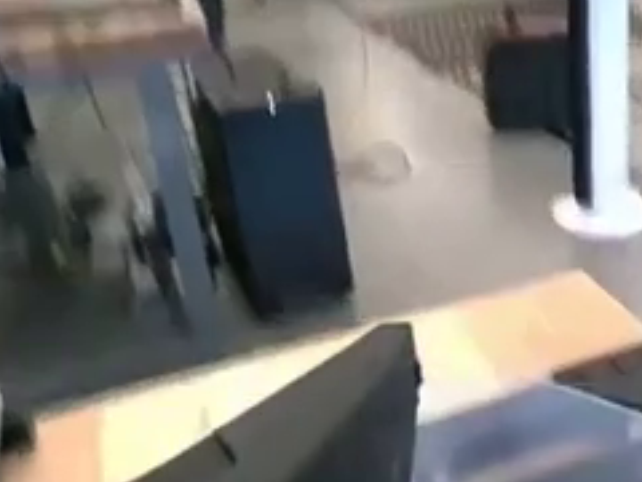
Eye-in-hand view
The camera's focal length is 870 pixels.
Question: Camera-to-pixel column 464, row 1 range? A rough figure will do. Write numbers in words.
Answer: four hundred seventy-four centimetres

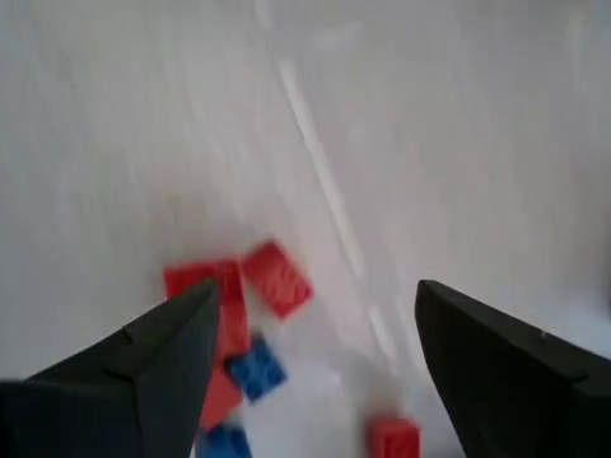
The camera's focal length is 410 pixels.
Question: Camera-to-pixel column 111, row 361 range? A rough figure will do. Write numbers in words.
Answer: six centimetres

